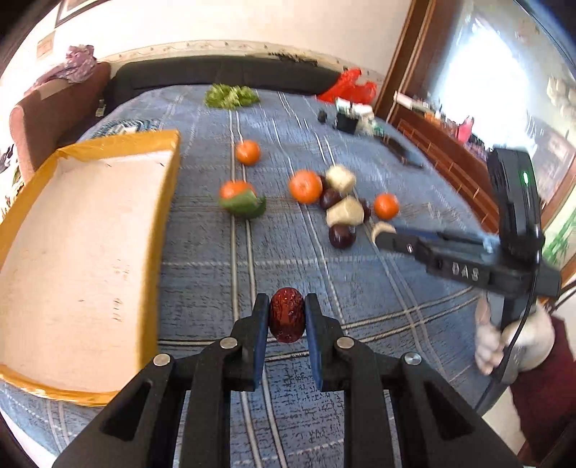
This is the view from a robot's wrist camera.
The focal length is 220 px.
Looking at this photo, what's the depth of the surface at x=459, y=270 in millimetres? Tell me briefly.
It's 113 millimetres away.
ok so the red bag at x=347, y=88 and the surface at x=321, y=126, which one is further away from the camera in this shot
Tell me briefly.
The red bag at x=347, y=88 is more distant.
Estimate the distance from the camera to the yellow box at x=166, y=201. Use millimetres. Tell me briefly.
Around 186 millimetres.
How far back from the lens is the surface at x=226, y=130 in millimetres? Tell me briefly.
Depth: 359 millimetres.
How much is the distance from the yellow box at x=166, y=201 to the red bag at x=347, y=88 in millimetres? Tell me briefly.
Roughly 1264 millimetres in a straight line.
